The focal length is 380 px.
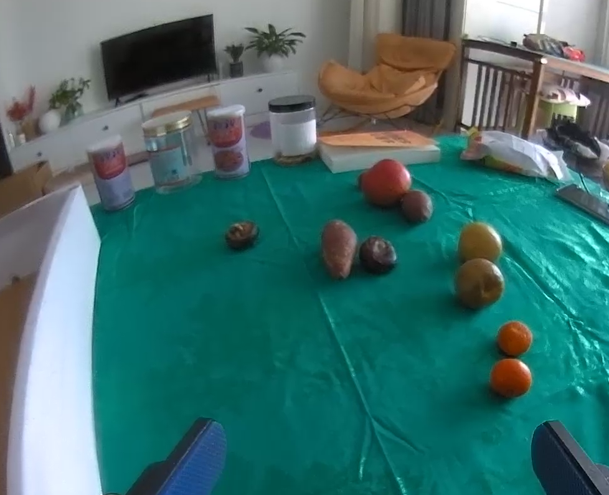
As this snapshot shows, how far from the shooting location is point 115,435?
0.260 m

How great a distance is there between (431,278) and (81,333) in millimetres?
366

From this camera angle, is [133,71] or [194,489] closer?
[194,489]

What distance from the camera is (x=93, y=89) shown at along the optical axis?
8.142ft

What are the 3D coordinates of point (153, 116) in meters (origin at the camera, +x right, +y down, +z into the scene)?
(-1.097, -0.959, 2.491)

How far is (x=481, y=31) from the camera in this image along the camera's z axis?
7.252ft

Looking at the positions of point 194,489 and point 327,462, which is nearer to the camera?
point 194,489

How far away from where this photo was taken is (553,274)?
37.6cm

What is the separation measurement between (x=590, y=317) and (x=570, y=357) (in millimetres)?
70

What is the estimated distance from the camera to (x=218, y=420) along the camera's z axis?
10.56 inches

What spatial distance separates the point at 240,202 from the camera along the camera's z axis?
1.884ft

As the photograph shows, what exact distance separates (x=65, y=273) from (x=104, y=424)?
0.501ft

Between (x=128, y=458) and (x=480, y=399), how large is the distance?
28.2 centimetres

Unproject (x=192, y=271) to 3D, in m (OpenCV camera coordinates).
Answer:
(-0.132, 0.025, 0.437)

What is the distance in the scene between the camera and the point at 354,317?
0.350m

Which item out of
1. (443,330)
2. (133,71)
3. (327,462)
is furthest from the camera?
(133,71)

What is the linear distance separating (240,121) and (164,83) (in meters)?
2.502

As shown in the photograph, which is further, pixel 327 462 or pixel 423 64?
pixel 423 64

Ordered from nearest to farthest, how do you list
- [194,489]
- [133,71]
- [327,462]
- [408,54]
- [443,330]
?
[194,489] < [327,462] < [443,330] < [408,54] < [133,71]

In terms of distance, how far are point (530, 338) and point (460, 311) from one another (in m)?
0.077

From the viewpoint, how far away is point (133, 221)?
0.567 metres

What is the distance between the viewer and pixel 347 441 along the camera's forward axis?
0.796 feet

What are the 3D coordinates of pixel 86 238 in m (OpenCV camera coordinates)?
(-0.286, -0.023, 0.444)
